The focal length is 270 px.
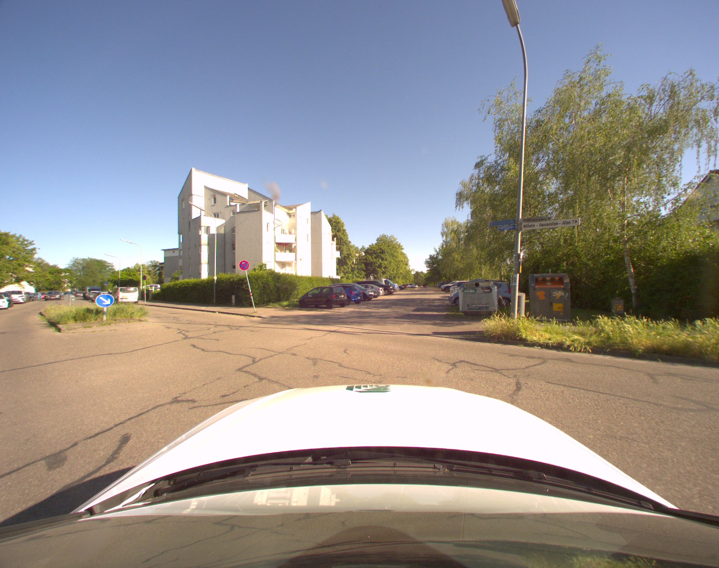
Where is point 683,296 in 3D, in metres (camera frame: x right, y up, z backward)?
(11.12, -0.50, -9.40)

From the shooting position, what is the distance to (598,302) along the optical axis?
1239 cm

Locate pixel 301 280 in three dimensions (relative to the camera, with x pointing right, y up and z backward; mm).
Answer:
(-6521, 210, -27749)

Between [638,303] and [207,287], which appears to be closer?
[638,303]

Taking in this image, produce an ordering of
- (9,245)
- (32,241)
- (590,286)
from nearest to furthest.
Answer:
(590,286) → (9,245) → (32,241)

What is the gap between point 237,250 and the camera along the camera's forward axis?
37662mm

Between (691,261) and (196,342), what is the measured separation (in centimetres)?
1585

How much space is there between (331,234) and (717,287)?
189 ft

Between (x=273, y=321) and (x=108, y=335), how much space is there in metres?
5.74

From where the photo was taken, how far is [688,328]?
651 centimetres

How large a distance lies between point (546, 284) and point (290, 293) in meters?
20.9

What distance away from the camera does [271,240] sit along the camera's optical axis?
3863 centimetres

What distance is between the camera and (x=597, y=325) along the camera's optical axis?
7.35 m

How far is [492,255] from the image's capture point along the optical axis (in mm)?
17383

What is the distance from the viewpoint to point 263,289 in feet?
71.0

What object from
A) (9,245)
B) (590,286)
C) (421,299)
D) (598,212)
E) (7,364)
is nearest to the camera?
(7,364)

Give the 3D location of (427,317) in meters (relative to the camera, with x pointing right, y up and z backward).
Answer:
(2.87, -1.55, -12.18)

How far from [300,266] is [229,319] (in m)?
30.6

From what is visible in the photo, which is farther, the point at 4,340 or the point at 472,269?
the point at 472,269

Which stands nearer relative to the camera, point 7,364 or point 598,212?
point 7,364

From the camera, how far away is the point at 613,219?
375 inches

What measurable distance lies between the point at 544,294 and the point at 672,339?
13.9 ft

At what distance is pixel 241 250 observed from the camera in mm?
37478
